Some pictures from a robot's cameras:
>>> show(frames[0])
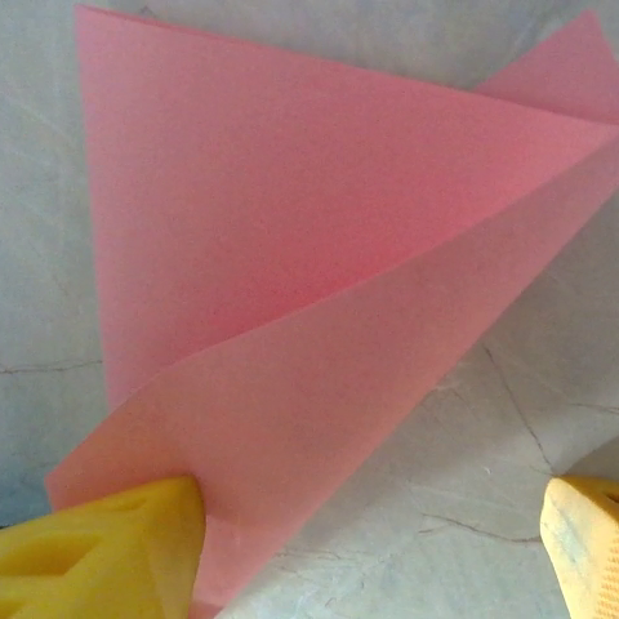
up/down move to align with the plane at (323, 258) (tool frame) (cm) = 4.5 up
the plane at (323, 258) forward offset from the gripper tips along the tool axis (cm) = 0.6
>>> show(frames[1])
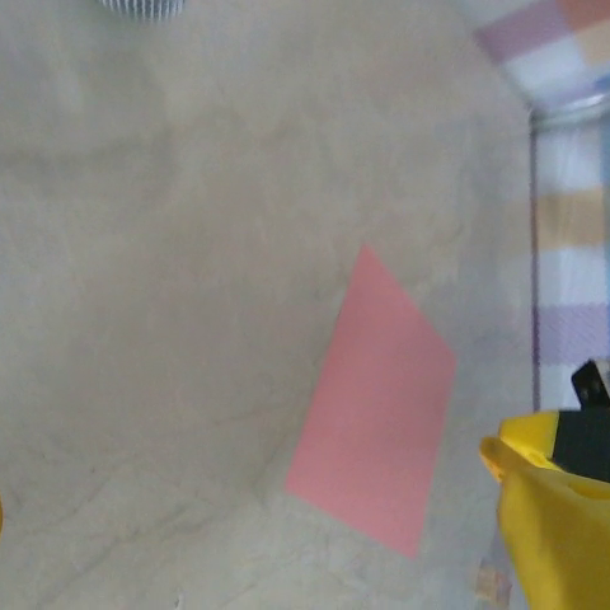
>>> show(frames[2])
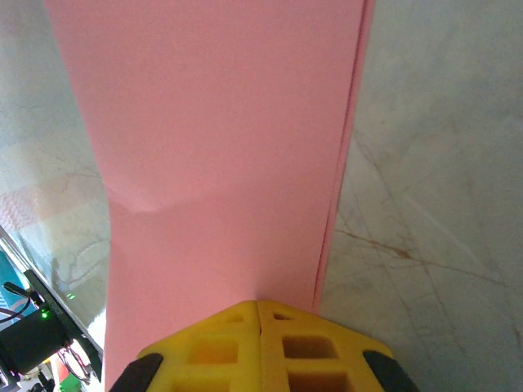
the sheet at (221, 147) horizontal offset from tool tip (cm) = 0.9 to the left
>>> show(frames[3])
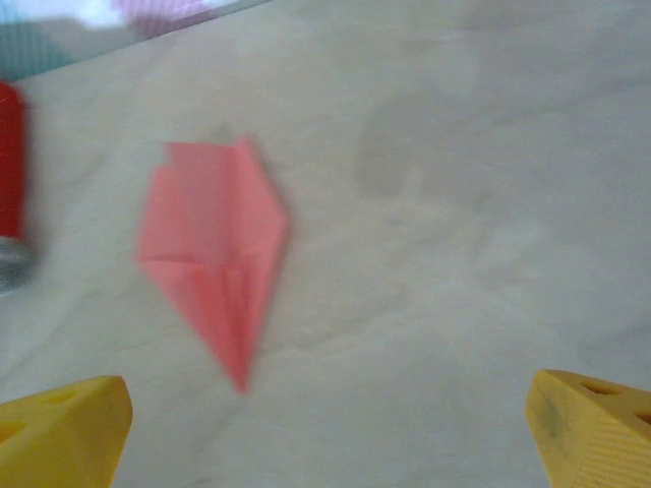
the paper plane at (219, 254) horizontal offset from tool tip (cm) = 8.4 to the left
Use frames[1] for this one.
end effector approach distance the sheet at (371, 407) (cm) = 24.9
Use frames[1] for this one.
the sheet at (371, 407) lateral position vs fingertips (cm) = 10.1 to the right
